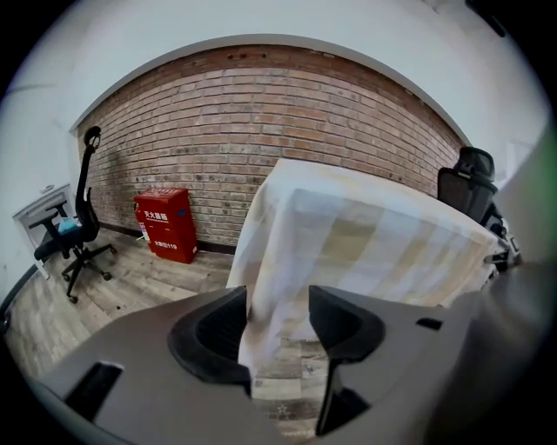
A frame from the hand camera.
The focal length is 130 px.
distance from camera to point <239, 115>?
60.3 cm.

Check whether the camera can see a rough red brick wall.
Yes.

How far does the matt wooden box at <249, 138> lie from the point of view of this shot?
This photo doesn't show any matt wooden box.

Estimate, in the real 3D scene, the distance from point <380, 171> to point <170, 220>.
141.7 cm.

